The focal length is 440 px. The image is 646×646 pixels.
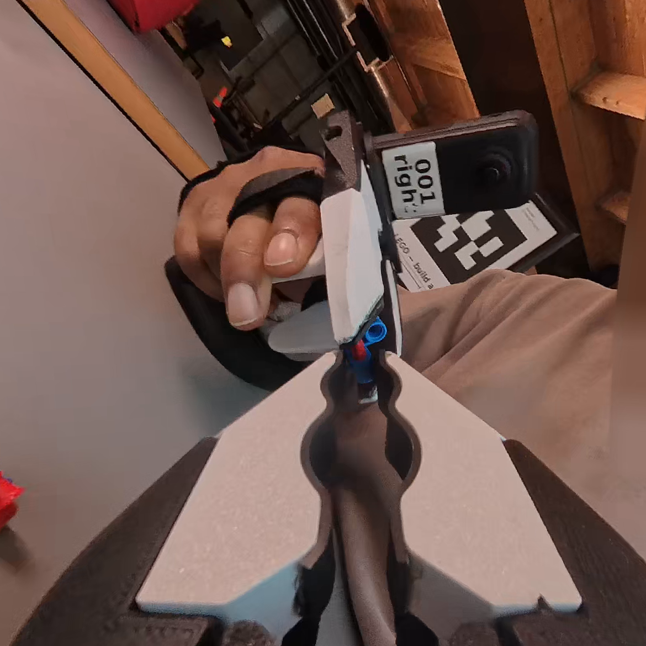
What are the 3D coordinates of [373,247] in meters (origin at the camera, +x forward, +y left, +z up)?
(0.165, -0.019, 0.026)

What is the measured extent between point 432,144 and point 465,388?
0.175m

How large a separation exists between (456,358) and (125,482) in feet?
0.980

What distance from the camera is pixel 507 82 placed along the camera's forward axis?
4.238m

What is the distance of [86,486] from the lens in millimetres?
159

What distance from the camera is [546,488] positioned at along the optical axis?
76mm

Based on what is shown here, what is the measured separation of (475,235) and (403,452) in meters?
0.787

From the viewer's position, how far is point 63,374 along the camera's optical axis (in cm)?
19.1

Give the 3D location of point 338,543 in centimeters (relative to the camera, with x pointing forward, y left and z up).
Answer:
(27.9, -1.1, -14.9)

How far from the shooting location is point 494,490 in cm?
7.7

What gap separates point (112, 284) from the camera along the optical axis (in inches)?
10.93

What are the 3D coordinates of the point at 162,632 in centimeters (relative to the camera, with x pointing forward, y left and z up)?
(5.6, 2.2, -4.2)

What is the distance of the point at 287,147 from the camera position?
507.0cm

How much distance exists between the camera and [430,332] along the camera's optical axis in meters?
0.420

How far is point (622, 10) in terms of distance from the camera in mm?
3518
